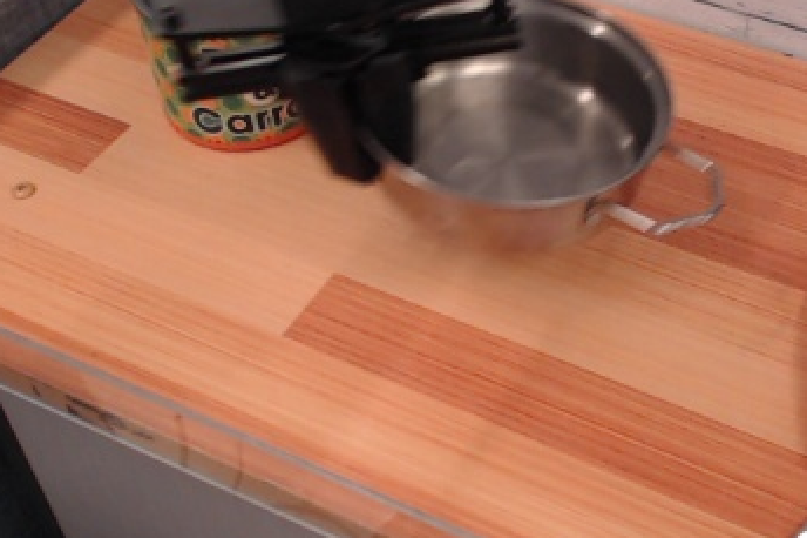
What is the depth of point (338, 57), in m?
0.42
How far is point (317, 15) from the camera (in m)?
0.40
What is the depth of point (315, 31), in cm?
39.8
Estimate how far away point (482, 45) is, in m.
0.42
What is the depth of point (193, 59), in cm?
41.2
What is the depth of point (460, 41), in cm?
41.9
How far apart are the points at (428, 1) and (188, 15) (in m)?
0.07
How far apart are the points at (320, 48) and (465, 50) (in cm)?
4.2
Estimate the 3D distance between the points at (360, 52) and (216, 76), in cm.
4.2
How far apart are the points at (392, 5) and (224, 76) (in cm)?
5.7
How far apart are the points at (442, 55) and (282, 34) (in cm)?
4.9
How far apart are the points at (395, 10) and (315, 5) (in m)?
0.02
